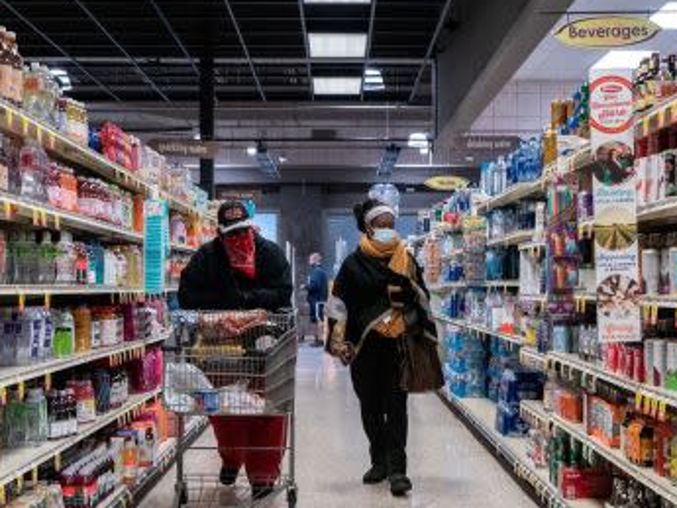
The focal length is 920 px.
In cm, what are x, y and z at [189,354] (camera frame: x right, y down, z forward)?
(-77, 51, 467)

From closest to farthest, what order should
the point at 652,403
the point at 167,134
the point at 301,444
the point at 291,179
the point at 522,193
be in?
the point at 652,403, the point at 522,193, the point at 301,444, the point at 167,134, the point at 291,179

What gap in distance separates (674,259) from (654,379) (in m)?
0.50

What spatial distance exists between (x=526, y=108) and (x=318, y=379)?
18.2 ft

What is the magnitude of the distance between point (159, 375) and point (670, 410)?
4.35 meters

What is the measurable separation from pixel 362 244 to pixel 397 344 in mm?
688

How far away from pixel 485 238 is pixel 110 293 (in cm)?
379

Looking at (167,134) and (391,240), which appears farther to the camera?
(167,134)

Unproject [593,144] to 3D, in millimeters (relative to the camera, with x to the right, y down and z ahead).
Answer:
(1105, -475, 4039)

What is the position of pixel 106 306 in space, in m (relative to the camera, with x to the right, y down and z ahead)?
(-1.45, 0.33, 5.71)

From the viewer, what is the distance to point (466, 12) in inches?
474

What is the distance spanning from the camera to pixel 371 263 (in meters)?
5.94

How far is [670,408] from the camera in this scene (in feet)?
12.2

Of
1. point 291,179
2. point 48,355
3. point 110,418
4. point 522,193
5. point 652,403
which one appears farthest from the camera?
point 291,179

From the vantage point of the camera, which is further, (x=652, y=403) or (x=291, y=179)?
(x=291, y=179)

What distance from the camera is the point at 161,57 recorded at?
14402 mm

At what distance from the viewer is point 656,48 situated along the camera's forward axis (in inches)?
476

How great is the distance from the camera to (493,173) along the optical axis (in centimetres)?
779

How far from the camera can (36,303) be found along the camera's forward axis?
5.33 meters

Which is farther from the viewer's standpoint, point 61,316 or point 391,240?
point 391,240

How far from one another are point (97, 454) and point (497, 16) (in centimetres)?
658

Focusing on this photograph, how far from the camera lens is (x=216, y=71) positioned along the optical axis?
16.2 m

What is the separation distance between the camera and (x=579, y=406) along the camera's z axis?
16.5 ft
